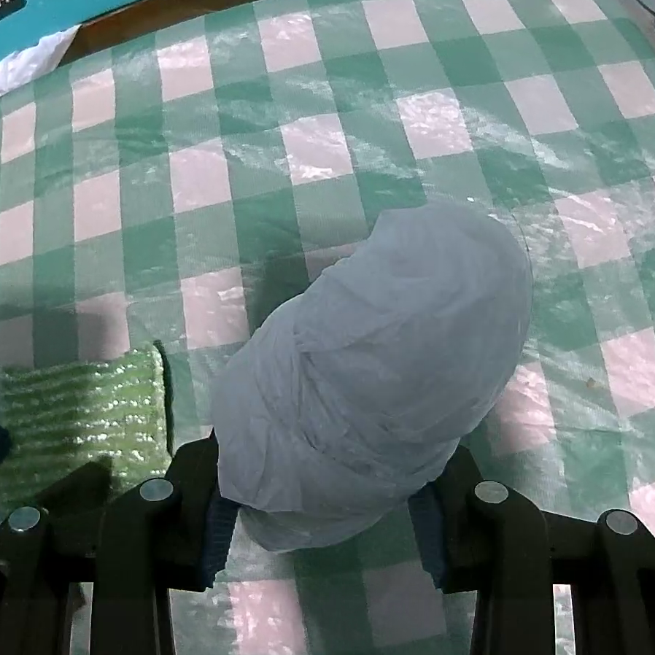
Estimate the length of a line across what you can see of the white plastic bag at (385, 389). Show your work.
Actual size ≈ 4.1 cm
Edge pixels: (300, 294), (448, 458)
Apparent size = √((448 − 300)² + (458 − 294)²) = 221 px
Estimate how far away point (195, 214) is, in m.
0.209
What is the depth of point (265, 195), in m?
0.207
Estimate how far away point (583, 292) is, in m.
0.176
